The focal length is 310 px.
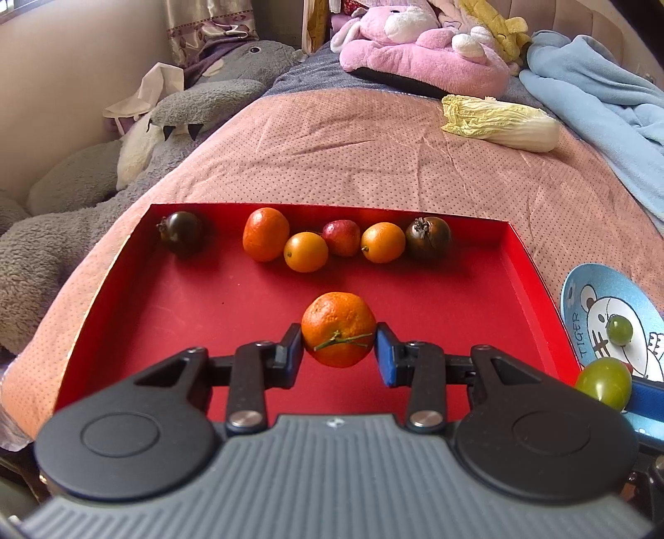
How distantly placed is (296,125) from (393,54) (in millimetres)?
293

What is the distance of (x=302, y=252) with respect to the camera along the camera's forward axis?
0.222 meters

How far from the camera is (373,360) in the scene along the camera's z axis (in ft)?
0.635

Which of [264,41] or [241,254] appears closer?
[241,254]

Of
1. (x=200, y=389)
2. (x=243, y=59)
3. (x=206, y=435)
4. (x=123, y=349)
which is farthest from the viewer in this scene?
(x=243, y=59)

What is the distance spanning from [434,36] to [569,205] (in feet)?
1.346

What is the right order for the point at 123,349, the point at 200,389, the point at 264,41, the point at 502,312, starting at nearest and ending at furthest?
the point at 200,389, the point at 123,349, the point at 502,312, the point at 264,41

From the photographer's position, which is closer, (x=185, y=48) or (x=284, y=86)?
(x=284, y=86)

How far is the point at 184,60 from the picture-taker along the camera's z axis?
1108 millimetres

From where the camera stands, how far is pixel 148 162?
70.0cm

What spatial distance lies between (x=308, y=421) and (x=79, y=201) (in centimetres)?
93.9

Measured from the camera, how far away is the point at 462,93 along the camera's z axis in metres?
0.483

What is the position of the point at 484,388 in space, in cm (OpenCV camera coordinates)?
(4.0, 3.6, 7.1)

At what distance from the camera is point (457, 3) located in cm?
82.5

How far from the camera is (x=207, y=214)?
0.248 m

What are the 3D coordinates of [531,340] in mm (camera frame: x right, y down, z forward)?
(157, 69, 207)

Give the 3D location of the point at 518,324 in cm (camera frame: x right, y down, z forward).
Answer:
(14.9, 5.7, 21.7)

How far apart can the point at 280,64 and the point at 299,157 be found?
0.953 metres

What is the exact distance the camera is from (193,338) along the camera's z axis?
0.627 feet

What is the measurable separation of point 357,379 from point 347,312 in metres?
0.071

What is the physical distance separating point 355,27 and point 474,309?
0.675 m

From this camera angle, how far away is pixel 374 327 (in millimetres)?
139

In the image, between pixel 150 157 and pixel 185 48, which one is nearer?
pixel 150 157
